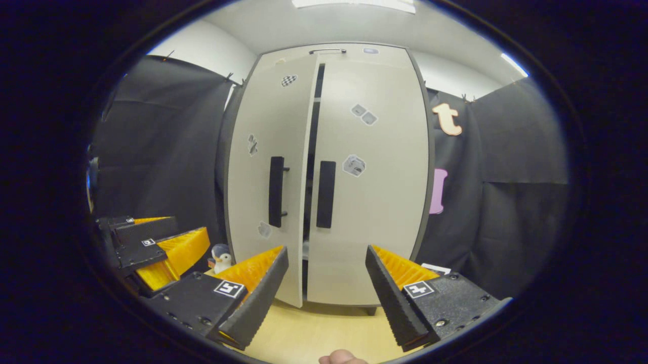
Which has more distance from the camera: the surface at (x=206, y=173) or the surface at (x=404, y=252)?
surface at (x=206, y=173)
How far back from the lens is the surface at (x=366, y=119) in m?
0.296
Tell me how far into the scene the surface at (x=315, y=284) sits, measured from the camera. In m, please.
0.352
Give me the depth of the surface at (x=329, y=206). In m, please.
0.297
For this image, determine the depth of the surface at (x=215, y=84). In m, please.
0.742
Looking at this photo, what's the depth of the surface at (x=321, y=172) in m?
0.290
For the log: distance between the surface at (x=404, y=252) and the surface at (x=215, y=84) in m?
1.491
